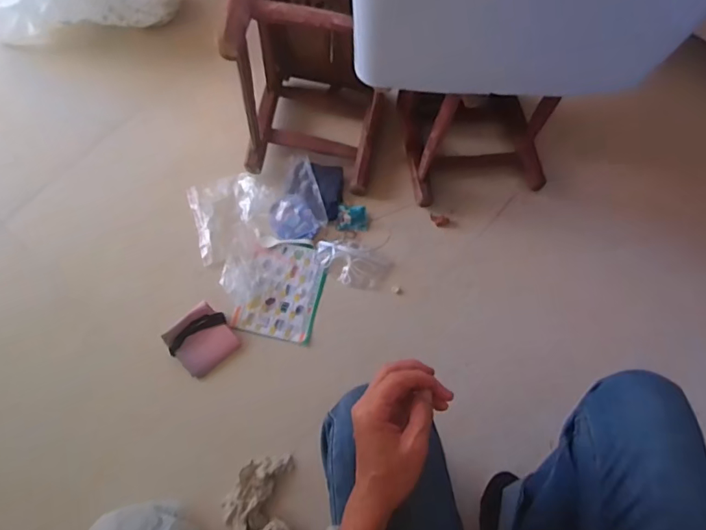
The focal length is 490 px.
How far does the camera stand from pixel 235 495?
86.6cm

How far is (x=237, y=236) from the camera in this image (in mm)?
1035

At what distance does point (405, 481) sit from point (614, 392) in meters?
0.361

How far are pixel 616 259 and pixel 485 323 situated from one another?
0.354 m

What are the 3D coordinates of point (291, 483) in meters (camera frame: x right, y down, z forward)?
(-0.113, 0.399, 0.890)

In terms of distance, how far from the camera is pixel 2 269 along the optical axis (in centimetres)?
93.0

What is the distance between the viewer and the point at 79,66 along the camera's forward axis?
3.950ft

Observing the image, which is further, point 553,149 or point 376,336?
point 553,149

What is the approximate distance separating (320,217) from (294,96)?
305mm

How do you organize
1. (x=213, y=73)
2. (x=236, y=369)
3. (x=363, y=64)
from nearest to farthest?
1. (x=363, y=64)
2. (x=236, y=369)
3. (x=213, y=73)

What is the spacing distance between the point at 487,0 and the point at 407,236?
18.42 inches

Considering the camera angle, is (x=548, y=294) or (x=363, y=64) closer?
(x=363, y=64)

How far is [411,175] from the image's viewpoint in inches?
42.44

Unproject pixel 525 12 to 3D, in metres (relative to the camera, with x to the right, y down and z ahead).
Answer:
(0.241, -0.352, 0.679)

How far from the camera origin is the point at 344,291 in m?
1.007

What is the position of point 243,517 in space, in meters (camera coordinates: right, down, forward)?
(-0.192, 0.441, 0.852)

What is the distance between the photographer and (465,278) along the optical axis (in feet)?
3.338

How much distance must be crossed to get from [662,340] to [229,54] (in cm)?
100.4

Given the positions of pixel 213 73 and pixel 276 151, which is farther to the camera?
pixel 213 73

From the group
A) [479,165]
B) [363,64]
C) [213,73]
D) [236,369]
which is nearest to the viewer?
[363,64]

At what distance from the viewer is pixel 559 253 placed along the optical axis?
1085 millimetres

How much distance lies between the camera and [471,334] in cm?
96.9

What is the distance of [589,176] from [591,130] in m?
0.106
